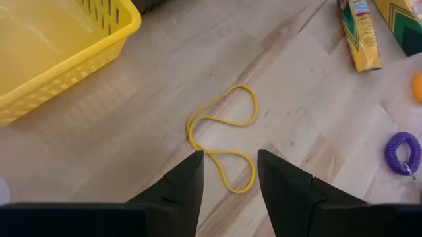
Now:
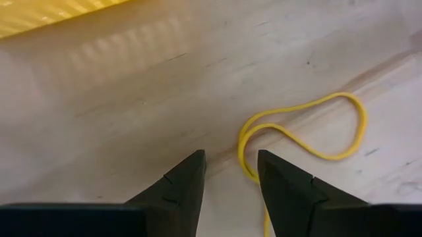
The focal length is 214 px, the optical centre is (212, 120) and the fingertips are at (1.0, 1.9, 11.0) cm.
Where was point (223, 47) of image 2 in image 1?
[159, 80]
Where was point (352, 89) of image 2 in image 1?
[241, 81]
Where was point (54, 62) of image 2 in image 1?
[53, 124]
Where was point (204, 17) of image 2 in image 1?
[141, 68]
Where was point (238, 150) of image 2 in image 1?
[189, 138]
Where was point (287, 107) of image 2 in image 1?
[208, 104]
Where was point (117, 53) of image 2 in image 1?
[92, 106]
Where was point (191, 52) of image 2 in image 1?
[140, 90]
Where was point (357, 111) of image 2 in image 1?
[249, 92]
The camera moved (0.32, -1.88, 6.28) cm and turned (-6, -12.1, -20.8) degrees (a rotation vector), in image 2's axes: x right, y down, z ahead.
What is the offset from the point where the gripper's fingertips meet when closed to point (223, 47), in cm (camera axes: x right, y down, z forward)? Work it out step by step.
Same point in image 1: (159, 80)
Lens distortion: small
Corrected for the turn = (159, 80) rotated by (6, 12.1, 20.8) degrees = (225, 49)
Shift in x = 225 - 223 = 2 px, too small to triangulate
Depth ≈ 10.1 cm
Right of the camera = (x - centre x) × depth / focal length = (223 - 212) × 10.1 / 214 = 0.5 cm
Down from the camera = (y - centre y) × depth / focal length = (47 - 120) × 10.1 / 214 = -3.4 cm
From the fingertips = (right, down, depth) - fingertips = (0.5, -3.4, 10.1) - (1.0, 1.9, 11.0) = (-0.5, -5.3, -0.9) cm
Between the fingers? no
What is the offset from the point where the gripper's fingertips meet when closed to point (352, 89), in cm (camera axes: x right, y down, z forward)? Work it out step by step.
Same point in image 1: (241, 81)
Lens distortion: small
Corrected for the turn = (241, 81) rotated by (6, 12.1, 20.8) degrees = (307, 77)
Shift in x = 307 - 352 = -45 px
Pixels from centre = 307 - 212 = 95 px
Depth = (focal length × move right - pixels from centre × move ahead) / shift = (214 × 0.32 - 95 × 6.28) / (-45) = (68.48 - 596.6) / (-45) = -528.12 / (-45) = 11.7 cm
Right of the camera = (x - centre x) × depth / focal length = (352 - 212) × 11.7 / 214 = 7.7 cm
Down from the camera = (y - centre y) × depth / focal length = (89 - 120) × 11.7 / 214 = -1.7 cm
From the fingertips = (right, down, depth) - fingertips = (7.7, -1.7, 11.7) - (1.0, 1.9, 11.0) = (6.7, -3.6, 0.7) cm
Between the fingers? no
